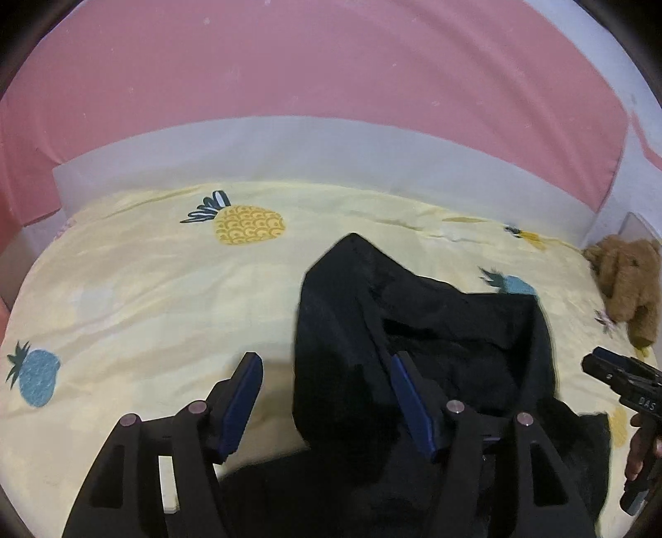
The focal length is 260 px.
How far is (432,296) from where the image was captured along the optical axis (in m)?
0.272

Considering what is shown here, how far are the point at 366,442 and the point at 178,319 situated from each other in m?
0.239

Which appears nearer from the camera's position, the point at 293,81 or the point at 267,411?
the point at 267,411

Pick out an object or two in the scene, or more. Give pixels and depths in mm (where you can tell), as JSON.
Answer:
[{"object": "brown teddy bear", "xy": [628, 284]}, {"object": "yellow pineapple bedsheet", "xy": [145, 290], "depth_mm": 274}, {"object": "black hooded jacket", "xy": [435, 330], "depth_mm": 248}, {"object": "pink wall", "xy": [310, 63]}]

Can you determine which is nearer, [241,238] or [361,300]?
[361,300]

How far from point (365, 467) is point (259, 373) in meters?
0.115

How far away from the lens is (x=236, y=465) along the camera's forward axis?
177mm

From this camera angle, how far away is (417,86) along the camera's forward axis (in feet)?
1.069

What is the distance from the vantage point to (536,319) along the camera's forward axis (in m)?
0.216

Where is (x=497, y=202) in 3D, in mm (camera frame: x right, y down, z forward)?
(420, -214, 503)

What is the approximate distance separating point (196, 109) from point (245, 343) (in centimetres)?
41.4

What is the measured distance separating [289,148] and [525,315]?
1.484 feet

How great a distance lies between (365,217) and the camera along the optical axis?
445mm

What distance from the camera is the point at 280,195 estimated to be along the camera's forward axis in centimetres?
44.1

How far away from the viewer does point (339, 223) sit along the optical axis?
1.383 feet

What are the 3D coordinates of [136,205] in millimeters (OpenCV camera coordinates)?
(-379, -166, 380)

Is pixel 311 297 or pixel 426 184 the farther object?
pixel 426 184

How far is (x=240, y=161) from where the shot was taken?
0.418 meters
